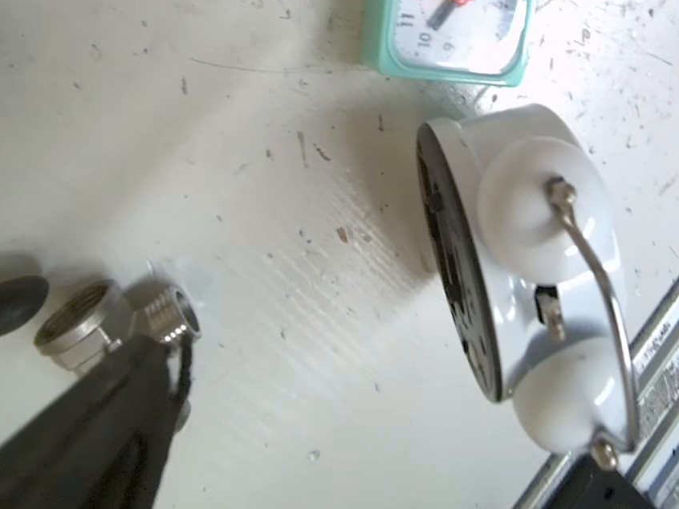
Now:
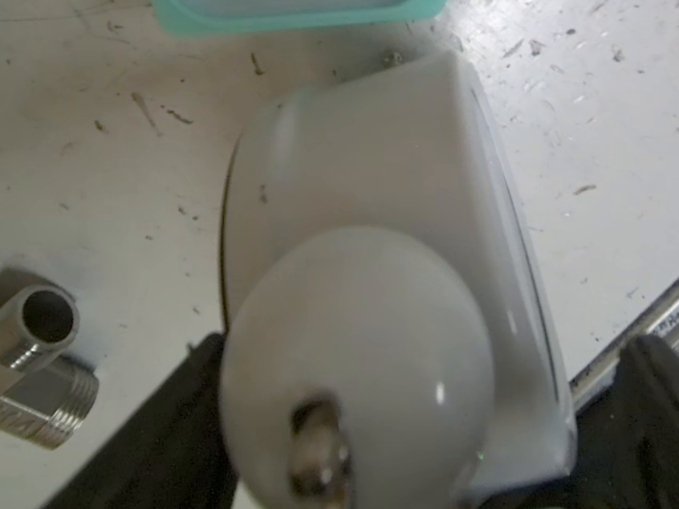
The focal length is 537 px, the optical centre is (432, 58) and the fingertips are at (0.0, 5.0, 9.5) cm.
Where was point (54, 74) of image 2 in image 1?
[253, 110]
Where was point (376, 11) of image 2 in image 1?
[483, 81]
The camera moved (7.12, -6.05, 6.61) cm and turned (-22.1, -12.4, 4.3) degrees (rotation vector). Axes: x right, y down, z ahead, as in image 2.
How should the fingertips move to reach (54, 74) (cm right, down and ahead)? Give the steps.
Match in image 1: (253, 110)
Lens distortion: small
With the camera's turn undone = (253, 110) rotated by (22.1, 12.4, -4.3) degrees = (369, -91)
Shift in x = 369 - 54 = 315 px
Pixels from centre = 369 - 432 = -63 px
Depth = (focal length * move right - pixels from centre * move ahead) / shift = (537 * 7.12 - (-63) * 6.61) / 315 = (3823.44 - (-416.43)) / 315 = 4239.87 / 315 = 13.5 cm
Right of the camera = (x - centre x) * depth / focal length = (54 - 432) * 13.5 / 537 = -9.5 cm
Down from the camera = (y - centre y) * depth / focal length = (74 - 58) * 13.5 / 537 = 0.4 cm
Offset = (right, down, depth) - fingertips = (-9.5, 0.4, 13.5) - (0.0, 5.0, 9.5) = (-9.5, -4.6, 4.0) cm
Would closing now pinch that exact spot? no
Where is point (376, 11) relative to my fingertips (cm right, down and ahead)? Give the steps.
Match in image 1: (483, 81)
Lens distortion: small
With the camera's turn undone = (483, 81) rotated by (22.1, 12.4, -4.3) degrees = (607, -148)
Shift in x = 607 - 376 = 231 px
Pixels from centre = 607 - 432 = 175 px
Depth = (focal length * move right - pixels from centre * move ahead) / shift = (537 * 7.12 - 175 * 6.61) / 231 = (3823.44 - 1156.75) / 231 = 2666.69 / 231 = 11.5 cm
Right of the camera = (x - centre x) * depth / focal length = (376 - 432) * 11.5 / 537 = -1.2 cm
Down from the camera = (y - centre y) * depth / focal length = (11 - 58) * 11.5 / 537 = -1.0 cm
Offset = (right, down, depth) - fingertips = (-1.2, -1.0, 11.5) - (0.0, 5.0, 9.5) = (-1.2, -6.0, 2.0) cm
Would closing now pinch that exact spot? no
